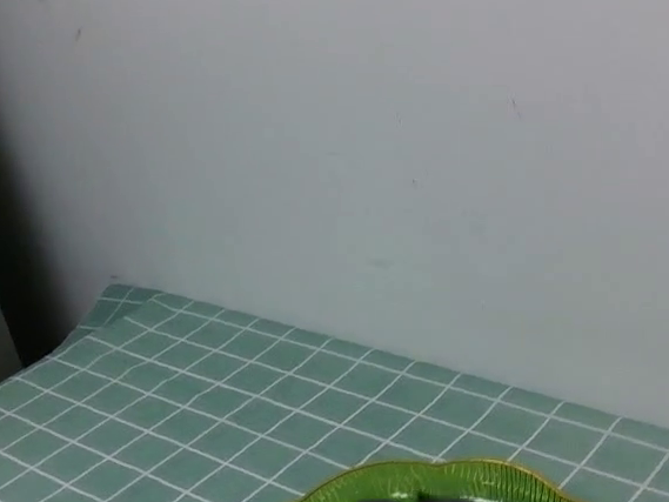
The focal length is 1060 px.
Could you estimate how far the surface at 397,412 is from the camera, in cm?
85.0

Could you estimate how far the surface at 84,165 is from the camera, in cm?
106.9

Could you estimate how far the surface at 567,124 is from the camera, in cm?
69.0

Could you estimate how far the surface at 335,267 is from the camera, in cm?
90.3

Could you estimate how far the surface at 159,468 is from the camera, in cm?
83.7

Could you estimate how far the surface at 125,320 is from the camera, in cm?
108.8

